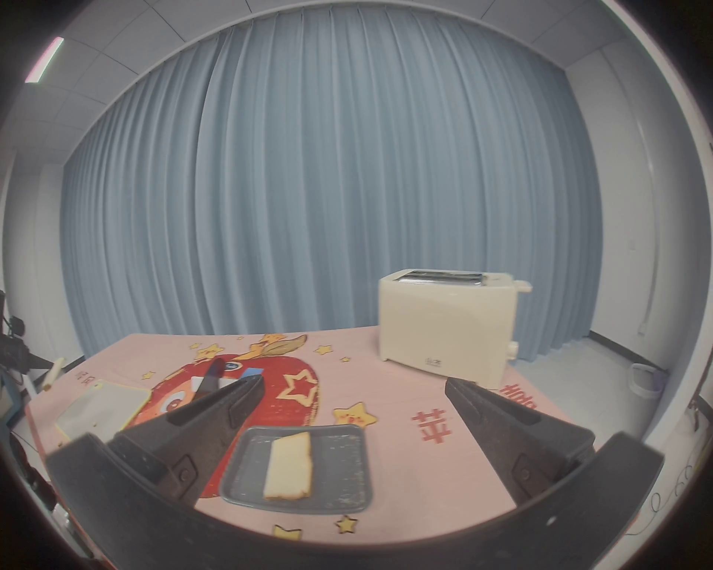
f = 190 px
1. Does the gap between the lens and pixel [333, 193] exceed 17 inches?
Yes
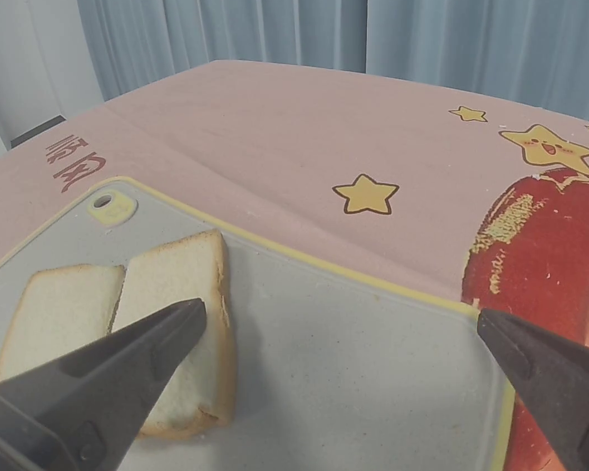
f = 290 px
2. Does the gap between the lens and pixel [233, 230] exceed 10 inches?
No
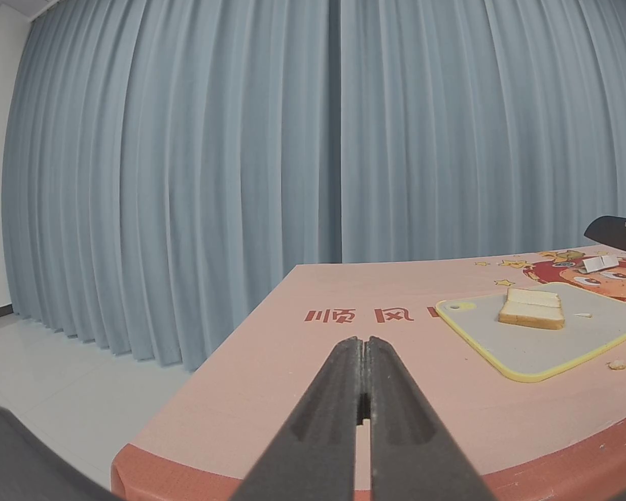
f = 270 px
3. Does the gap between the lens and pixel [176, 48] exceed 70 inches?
No
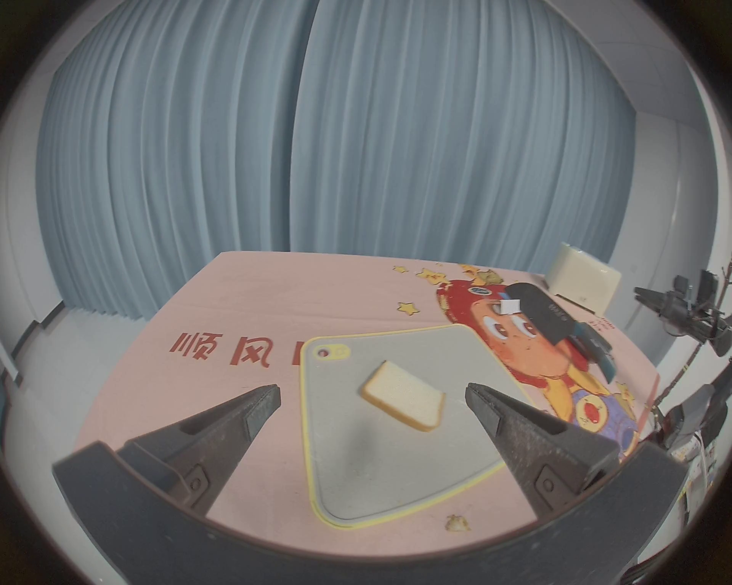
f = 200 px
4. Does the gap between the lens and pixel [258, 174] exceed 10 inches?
Yes
